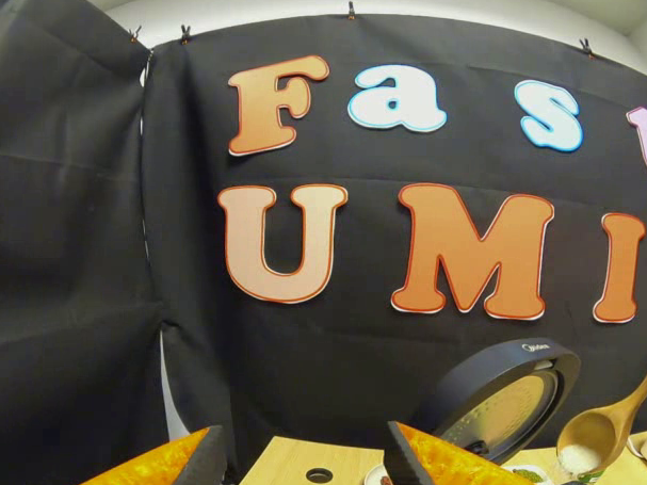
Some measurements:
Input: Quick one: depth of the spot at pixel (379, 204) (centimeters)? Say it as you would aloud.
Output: seventy-seven centimetres
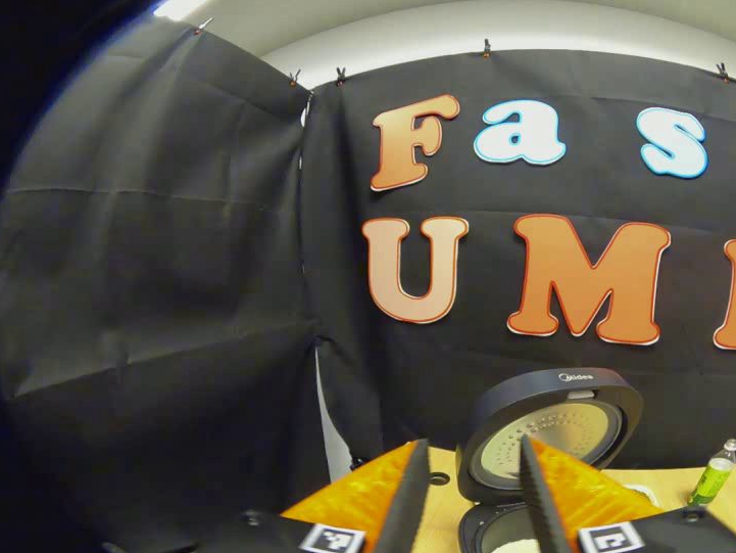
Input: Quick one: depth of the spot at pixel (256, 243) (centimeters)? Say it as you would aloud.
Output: ninety-five centimetres
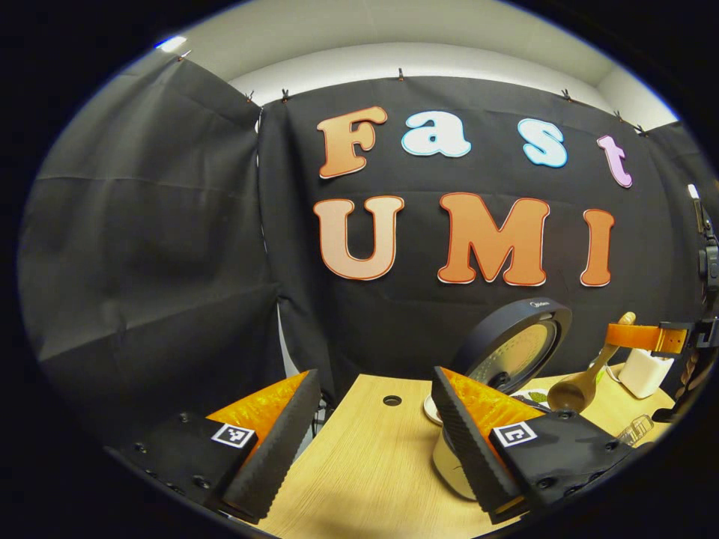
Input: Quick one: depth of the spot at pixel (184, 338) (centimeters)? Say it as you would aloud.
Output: fifty-two centimetres
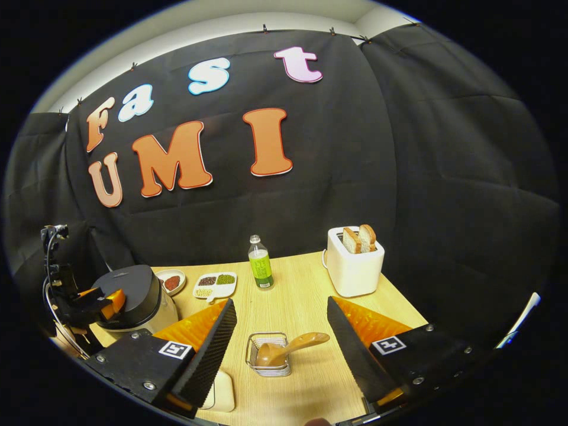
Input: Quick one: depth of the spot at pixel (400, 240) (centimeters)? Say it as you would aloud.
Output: seventy-three centimetres
